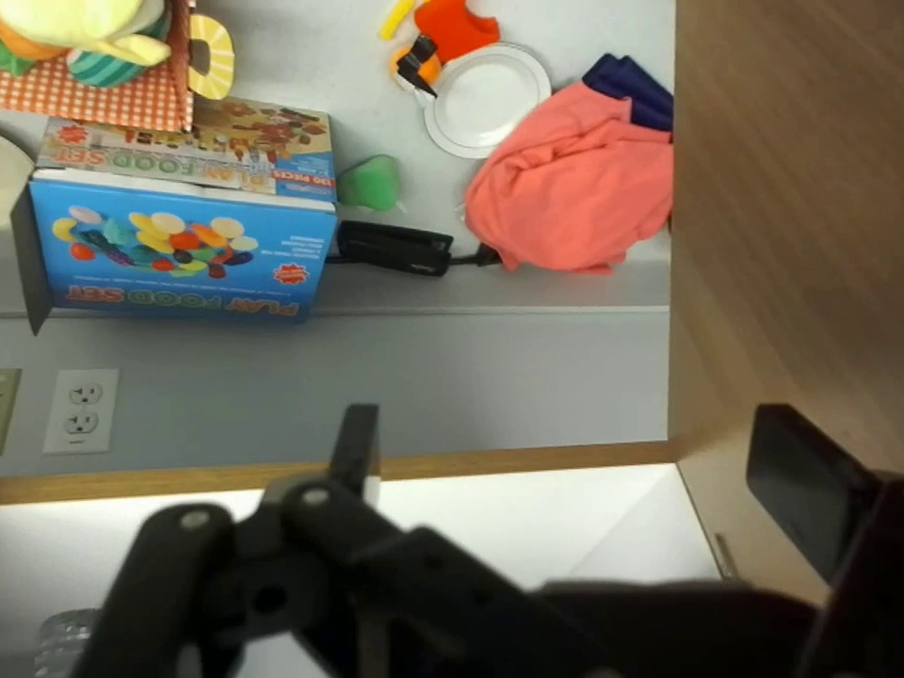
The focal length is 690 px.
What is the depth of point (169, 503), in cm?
40.5
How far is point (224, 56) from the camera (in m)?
0.620
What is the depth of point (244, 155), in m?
0.707
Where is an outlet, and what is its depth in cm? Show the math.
Position in the image: (81, 406)
Edges: (51, 407), (112, 415)
Size in the image = √((112 - 51)² + (415 - 407)²) = 62 px
True size ≈ 6.8 cm
Depth = focal length × true size / size in the image = 690 × 6.8 / 62 = 75.7 cm
